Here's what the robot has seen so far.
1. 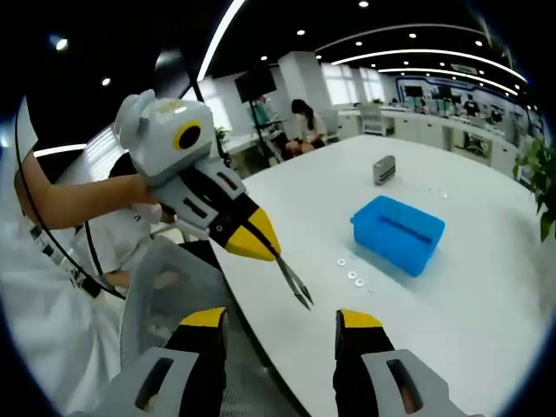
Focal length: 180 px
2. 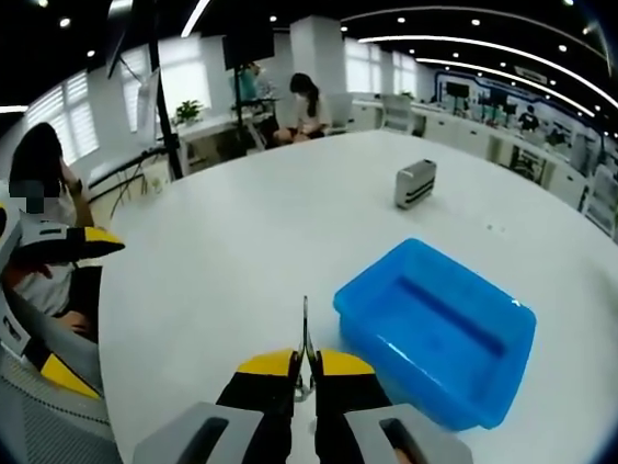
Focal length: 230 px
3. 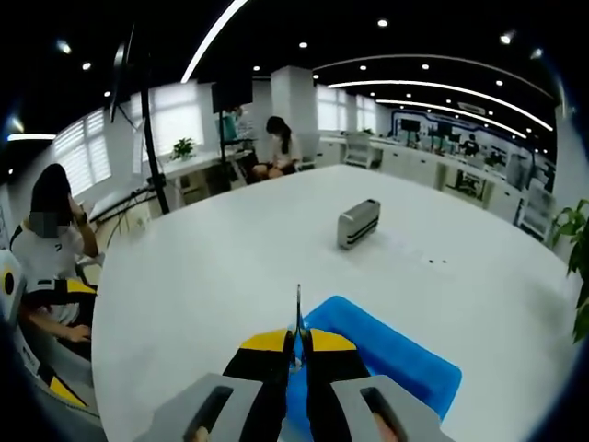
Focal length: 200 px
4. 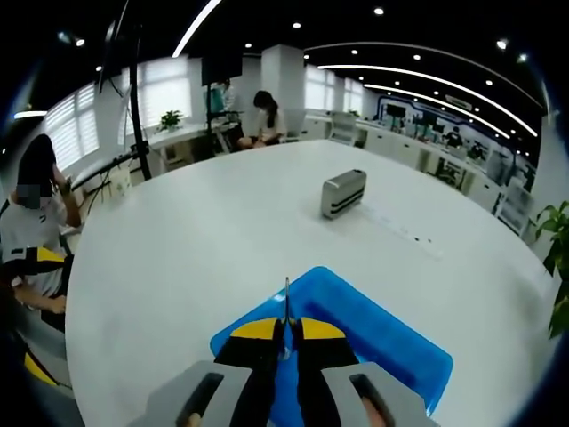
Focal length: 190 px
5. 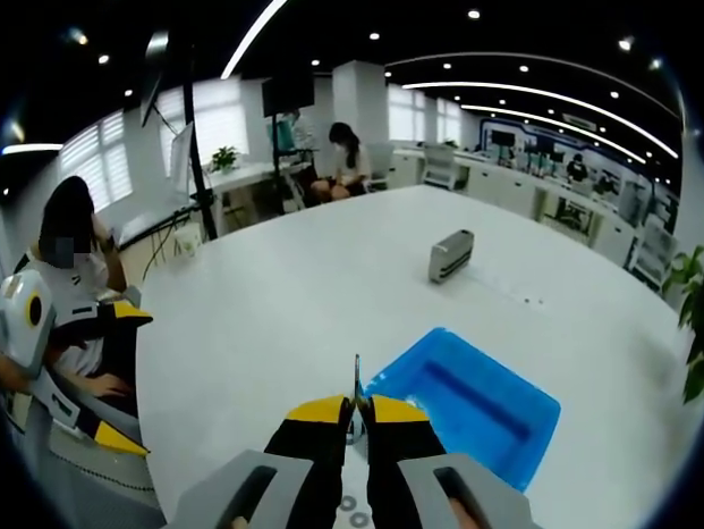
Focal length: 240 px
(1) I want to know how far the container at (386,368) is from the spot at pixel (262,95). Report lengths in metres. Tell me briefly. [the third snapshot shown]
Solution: Straight line: 4.952 m.
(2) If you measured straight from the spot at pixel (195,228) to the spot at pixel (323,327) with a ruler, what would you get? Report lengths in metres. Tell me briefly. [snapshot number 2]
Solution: Straight line: 0.278 m.
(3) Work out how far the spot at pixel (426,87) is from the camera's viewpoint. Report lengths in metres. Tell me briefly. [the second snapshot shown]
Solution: Estimated at 5.240 m.
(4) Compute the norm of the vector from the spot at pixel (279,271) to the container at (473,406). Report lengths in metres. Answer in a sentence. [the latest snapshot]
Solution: The distance is about 0.385 m.
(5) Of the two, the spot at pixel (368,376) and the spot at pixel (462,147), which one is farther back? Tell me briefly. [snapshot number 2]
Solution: Farther: the spot at pixel (462,147)
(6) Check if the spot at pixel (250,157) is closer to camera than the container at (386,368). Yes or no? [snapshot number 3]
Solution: No
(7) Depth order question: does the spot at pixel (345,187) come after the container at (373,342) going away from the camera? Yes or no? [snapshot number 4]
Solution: Yes
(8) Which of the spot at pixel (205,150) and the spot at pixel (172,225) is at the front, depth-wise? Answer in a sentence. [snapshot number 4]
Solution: The spot at pixel (172,225) is nearer the lens.
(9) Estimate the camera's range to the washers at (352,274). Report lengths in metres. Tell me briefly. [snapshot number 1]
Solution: Depth: 0.288 m.
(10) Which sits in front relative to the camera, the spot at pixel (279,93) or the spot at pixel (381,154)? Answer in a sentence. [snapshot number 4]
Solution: It's the spot at pixel (381,154).
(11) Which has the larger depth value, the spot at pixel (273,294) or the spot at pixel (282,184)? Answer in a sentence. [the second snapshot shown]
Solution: The spot at pixel (282,184) is deeper.
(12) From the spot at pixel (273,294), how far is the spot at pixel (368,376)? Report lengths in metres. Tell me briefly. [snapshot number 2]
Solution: Just about 0.181 m.
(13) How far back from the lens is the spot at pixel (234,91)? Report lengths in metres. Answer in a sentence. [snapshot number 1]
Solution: The camera is 3.451 m from the spot at pixel (234,91).
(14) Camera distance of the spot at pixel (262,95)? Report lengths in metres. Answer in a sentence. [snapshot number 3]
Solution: That's 3.624 m.
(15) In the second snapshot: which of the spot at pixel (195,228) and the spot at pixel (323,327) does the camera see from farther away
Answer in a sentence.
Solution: The spot at pixel (195,228) is the more distant one.
